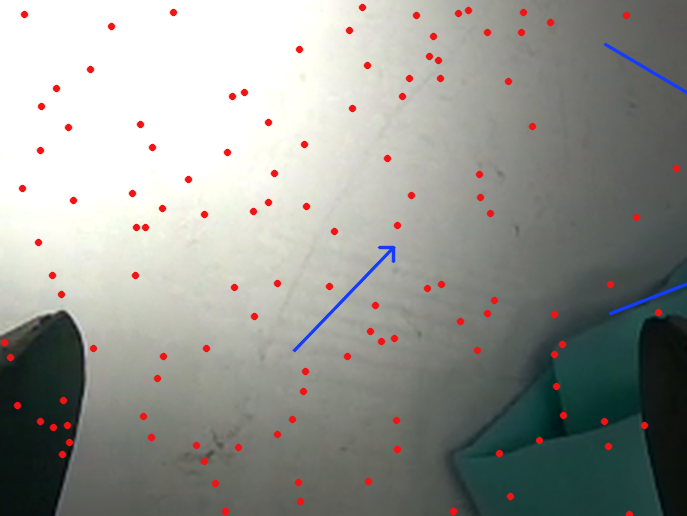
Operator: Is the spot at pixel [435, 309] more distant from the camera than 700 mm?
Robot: no
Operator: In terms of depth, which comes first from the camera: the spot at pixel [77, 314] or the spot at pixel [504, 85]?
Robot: the spot at pixel [77, 314]
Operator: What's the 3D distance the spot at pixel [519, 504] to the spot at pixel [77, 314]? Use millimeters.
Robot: 121 mm
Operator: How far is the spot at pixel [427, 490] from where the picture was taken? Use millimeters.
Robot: 281 mm
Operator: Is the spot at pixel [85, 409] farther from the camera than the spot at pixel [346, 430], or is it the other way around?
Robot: the spot at pixel [346, 430]
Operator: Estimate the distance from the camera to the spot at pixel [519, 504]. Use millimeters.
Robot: 266 mm
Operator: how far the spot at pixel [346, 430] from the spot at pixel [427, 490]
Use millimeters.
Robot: 32 mm
